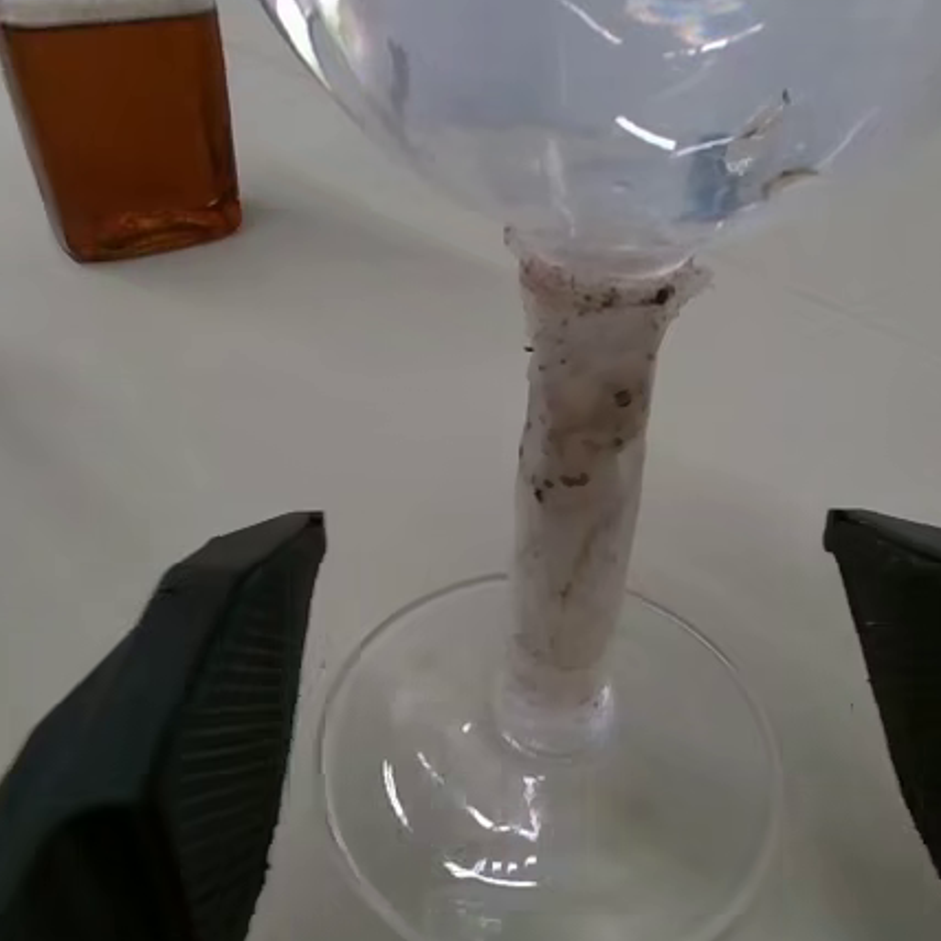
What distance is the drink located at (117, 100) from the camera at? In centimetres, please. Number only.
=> 23.7
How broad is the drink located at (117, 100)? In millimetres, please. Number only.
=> 57
